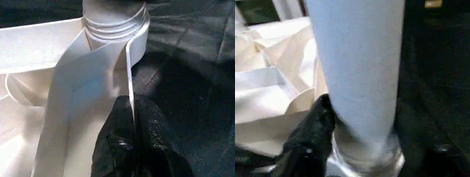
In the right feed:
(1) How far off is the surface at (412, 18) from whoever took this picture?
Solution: It's 0.595 m away.
